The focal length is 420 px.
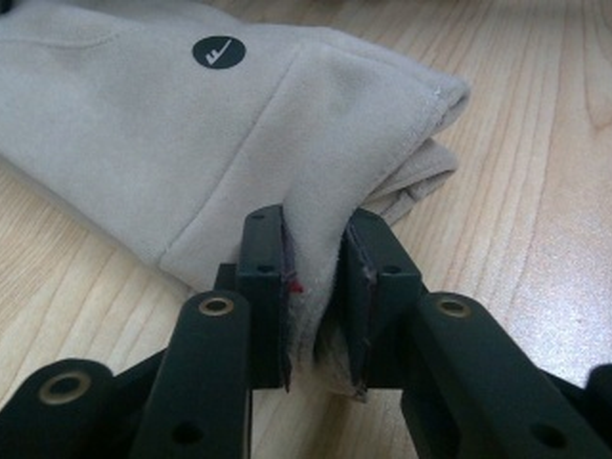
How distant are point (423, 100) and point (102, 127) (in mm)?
92

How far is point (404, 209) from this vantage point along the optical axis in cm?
10.8

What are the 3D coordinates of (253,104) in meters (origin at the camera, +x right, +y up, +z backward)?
(-0.015, 0.034, -0.113)

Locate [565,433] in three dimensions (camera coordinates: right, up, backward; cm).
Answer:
(2.9, -2.3, -4.9)

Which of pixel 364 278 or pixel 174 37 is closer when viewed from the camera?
pixel 364 278

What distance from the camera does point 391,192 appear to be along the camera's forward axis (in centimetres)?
11.1

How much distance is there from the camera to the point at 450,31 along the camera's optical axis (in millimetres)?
165

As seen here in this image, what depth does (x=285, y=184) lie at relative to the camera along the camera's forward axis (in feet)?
0.36

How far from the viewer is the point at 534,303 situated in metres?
0.11

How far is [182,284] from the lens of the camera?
10.2 centimetres

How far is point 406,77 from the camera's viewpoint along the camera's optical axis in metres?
0.11

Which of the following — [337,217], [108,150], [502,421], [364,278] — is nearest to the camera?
[502,421]

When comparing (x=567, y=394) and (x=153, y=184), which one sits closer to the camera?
(x=567, y=394)

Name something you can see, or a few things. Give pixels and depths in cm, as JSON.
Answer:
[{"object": "light wooden table", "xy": [555, 144], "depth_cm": 13.4}, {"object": "pale grey fabric glove", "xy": [153, 144], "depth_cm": 11.6}]

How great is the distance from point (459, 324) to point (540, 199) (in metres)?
0.07

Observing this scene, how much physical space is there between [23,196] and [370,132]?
0.396 feet

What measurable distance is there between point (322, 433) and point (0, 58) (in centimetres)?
15.5

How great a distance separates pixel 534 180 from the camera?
128 millimetres
